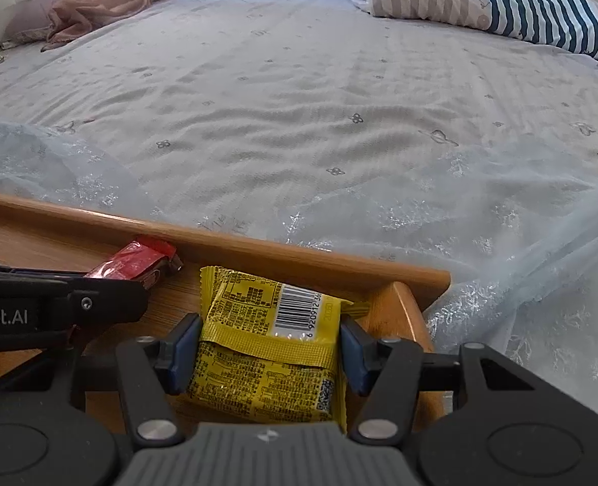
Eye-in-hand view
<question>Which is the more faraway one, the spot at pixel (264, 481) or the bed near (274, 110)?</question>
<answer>It's the bed near (274, 110).</answer>
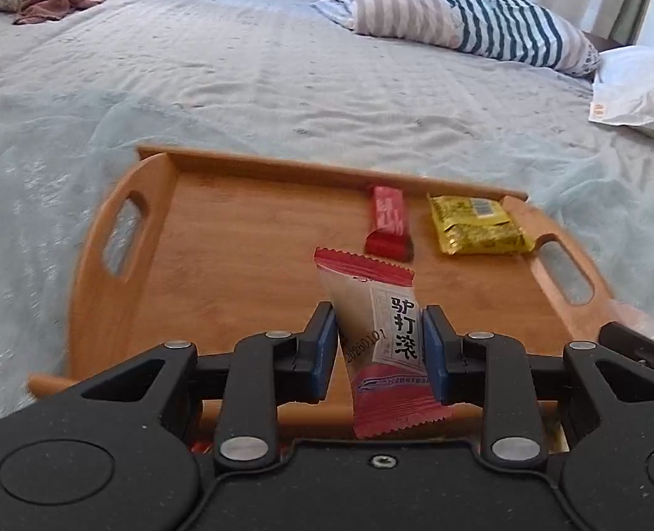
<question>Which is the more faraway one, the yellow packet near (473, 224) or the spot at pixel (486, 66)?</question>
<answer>It's the spot at pixel (486, 66).</answer>
